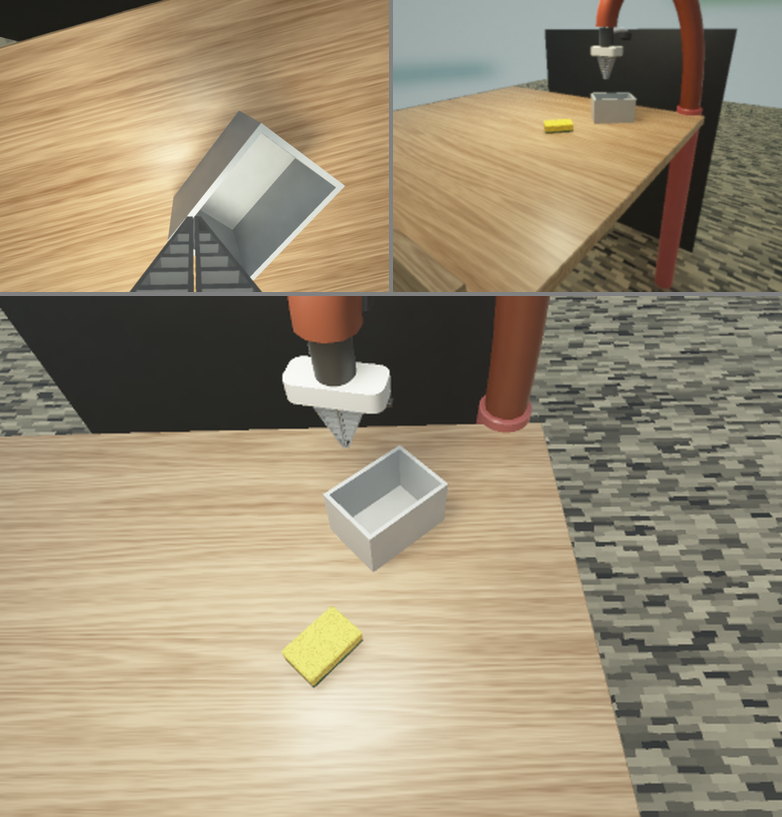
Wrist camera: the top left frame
the bin at x=253, y=192 range from camera: 28.5 centimetres.
the point at x=291, y=220 range from camera: 21.9 centimetres.
closest between the point at x=263, y=151 and the point at x=271, y=279: The point at x=263, y=151.
direct distance the point at x=158, y=243–the bin at x=253, y=192: 15.0 centimetres.
camera-to-point at x=150, y=2 distance: 100.1 centimetres.
shallower of the point at x=1, y=101 and the point at x=13, y=240: The point at x=1, y=101.
the point at x=158, y=243 distance from lens: 30.6 centimetres.
